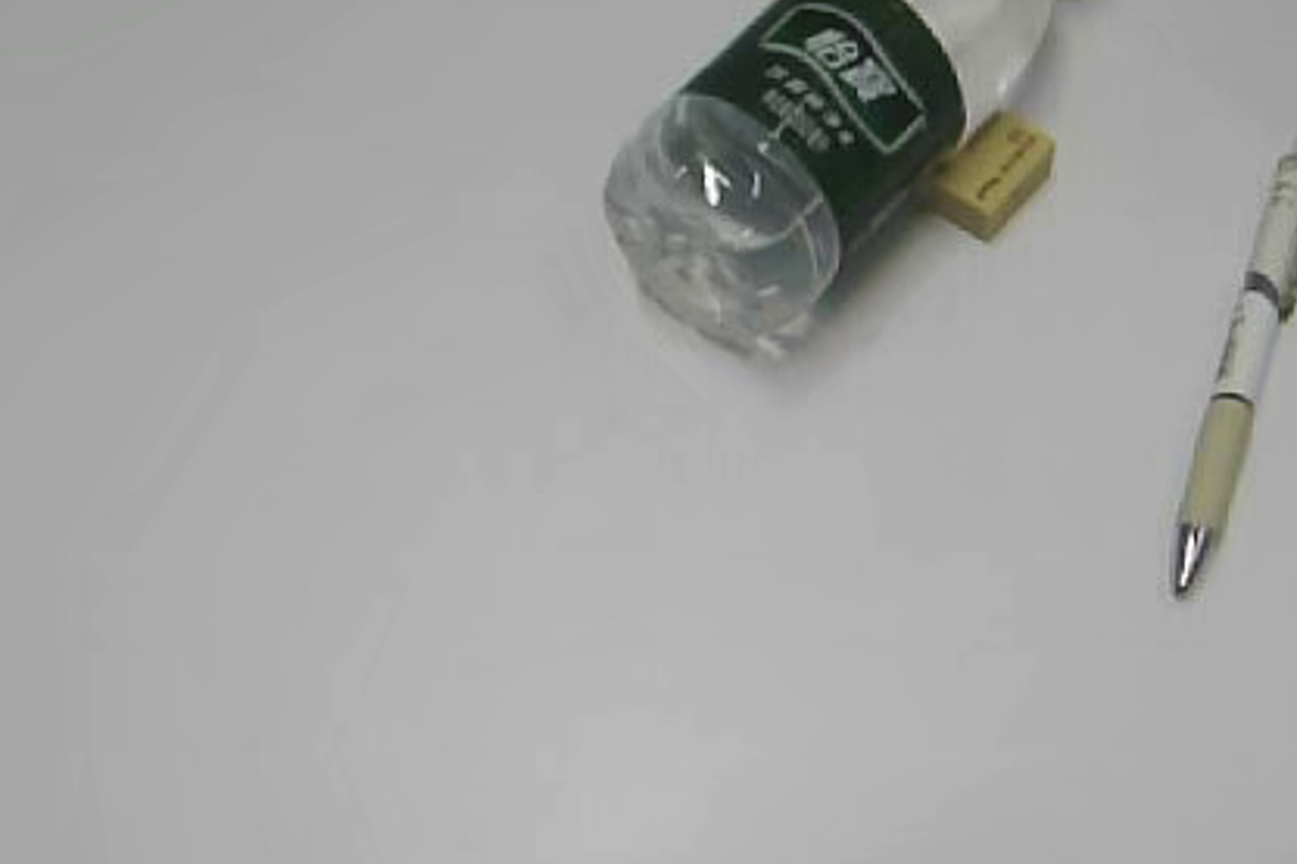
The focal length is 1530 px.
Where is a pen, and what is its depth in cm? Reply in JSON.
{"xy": [1282, 247], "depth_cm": 40.2}
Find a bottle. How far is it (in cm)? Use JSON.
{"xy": [880, 60], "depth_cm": 37.1}
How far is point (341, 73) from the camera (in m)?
0.441
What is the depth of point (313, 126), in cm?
43.2
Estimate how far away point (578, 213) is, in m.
0.418
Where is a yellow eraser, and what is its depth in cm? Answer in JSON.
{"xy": [999, 169], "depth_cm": 41.0}
